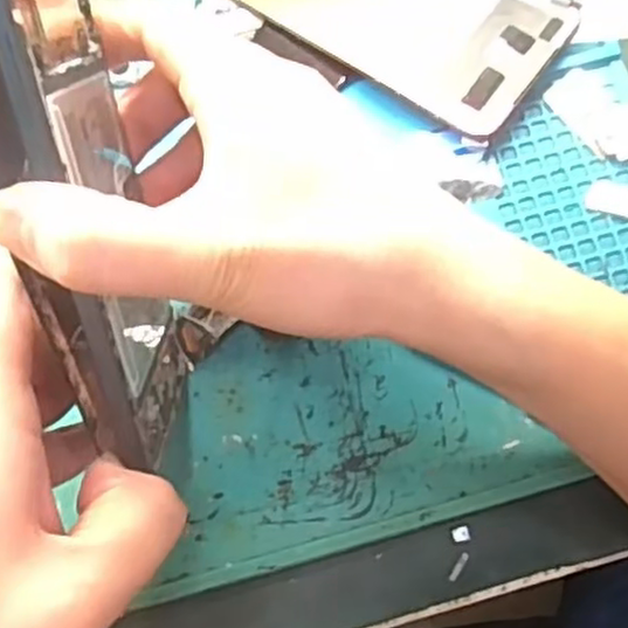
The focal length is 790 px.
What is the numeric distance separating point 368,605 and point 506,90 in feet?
0.661

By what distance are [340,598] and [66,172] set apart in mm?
161

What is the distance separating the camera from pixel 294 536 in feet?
0.900

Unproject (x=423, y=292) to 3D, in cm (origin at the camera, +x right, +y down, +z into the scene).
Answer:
(2.9, -0.5, 20.1)

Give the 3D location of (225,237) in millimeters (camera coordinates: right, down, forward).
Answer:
(-21, -18, 197)

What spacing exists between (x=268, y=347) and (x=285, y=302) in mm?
99

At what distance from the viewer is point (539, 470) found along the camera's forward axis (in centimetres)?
26.6

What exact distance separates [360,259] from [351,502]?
11.0 centimetres

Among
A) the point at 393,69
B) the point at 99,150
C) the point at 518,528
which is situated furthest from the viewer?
the point at 393,69

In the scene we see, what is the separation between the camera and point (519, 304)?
195 mm

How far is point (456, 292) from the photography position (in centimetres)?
19.9

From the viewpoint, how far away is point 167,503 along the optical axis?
211 millimetres

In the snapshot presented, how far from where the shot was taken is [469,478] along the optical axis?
27.1 cm

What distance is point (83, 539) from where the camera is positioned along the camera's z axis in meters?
0.200

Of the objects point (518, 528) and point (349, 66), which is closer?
point (518, 528)

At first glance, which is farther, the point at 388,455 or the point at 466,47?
the point at 466,47

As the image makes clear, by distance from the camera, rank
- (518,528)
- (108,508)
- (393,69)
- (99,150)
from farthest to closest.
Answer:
(393,69) > (518,528) > (99,150) > (108,508)

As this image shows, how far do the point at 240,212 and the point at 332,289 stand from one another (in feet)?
0.099

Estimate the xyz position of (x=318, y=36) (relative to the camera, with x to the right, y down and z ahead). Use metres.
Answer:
(0.003, -0.117, 0.341)

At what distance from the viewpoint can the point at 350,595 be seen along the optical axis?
10.49 inches

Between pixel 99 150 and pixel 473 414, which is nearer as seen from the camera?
pixel 99 150

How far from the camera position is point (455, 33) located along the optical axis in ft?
1.068

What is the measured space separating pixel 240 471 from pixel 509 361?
12.3 centimetres
